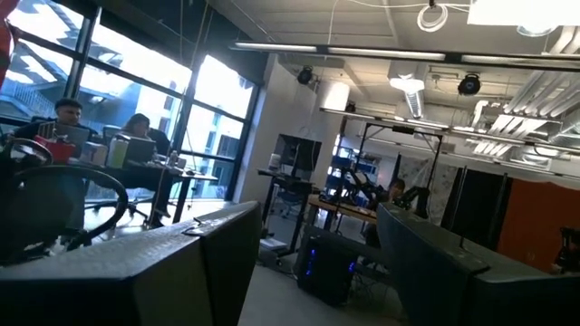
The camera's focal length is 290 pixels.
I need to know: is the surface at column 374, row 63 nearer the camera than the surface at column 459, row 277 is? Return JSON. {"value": false}
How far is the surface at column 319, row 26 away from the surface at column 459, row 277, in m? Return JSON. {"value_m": 4.50}
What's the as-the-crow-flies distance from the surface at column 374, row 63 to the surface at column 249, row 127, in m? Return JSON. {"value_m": 2.42}
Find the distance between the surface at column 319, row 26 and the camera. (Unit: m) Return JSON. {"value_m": 4.12}
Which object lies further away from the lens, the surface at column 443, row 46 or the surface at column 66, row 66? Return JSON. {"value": "surface at column 443, row 46"}
